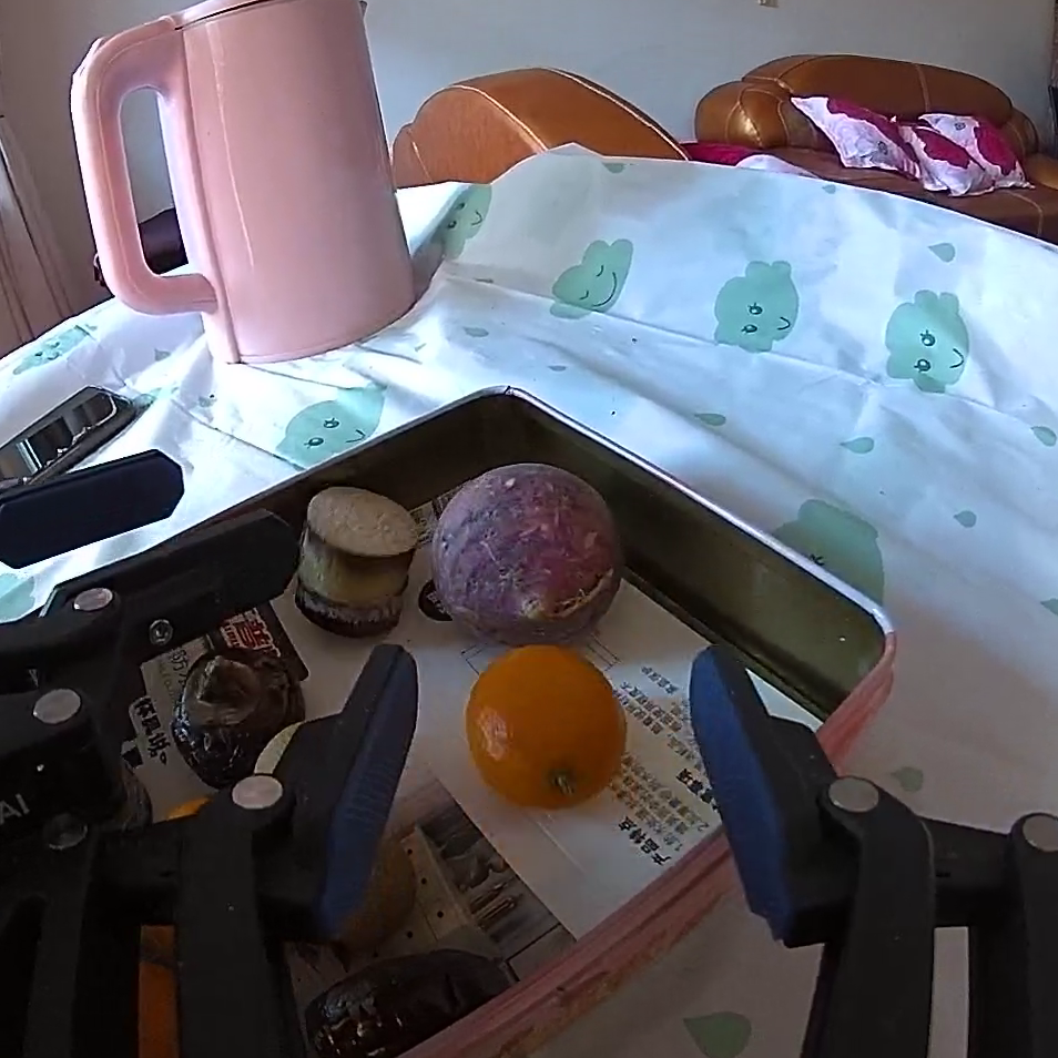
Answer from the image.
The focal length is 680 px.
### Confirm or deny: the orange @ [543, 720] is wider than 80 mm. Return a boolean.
false

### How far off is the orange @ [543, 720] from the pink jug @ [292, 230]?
around 305 mm

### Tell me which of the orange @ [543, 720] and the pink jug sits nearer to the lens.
the orange

